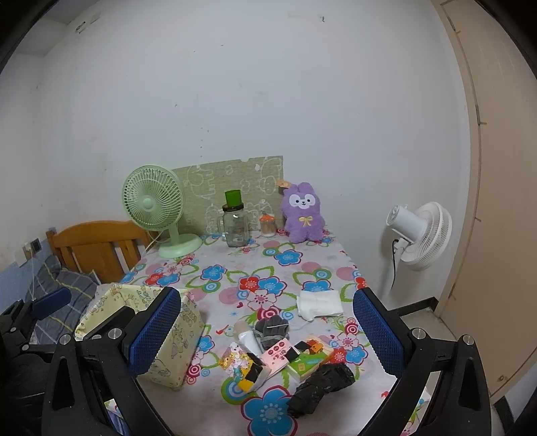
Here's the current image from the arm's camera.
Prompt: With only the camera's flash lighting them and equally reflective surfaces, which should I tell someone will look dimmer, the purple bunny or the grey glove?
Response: the purple bunny

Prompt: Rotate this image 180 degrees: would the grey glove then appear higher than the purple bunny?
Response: yes

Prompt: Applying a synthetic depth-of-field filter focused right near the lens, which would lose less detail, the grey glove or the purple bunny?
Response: the grey glove

